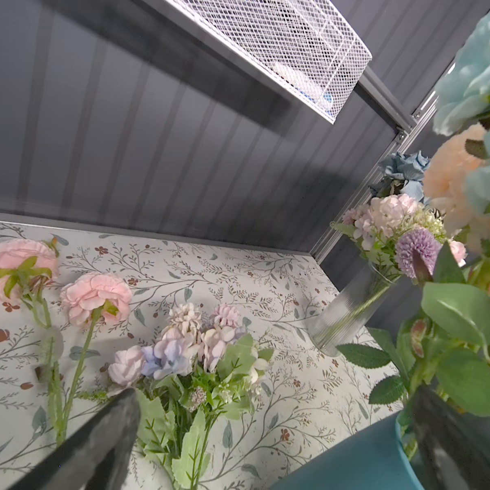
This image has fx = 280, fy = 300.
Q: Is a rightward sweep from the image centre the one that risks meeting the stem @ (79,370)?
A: no
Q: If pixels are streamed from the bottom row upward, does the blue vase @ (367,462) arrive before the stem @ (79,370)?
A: yes
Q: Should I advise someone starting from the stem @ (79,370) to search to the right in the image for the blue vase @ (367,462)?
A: yes
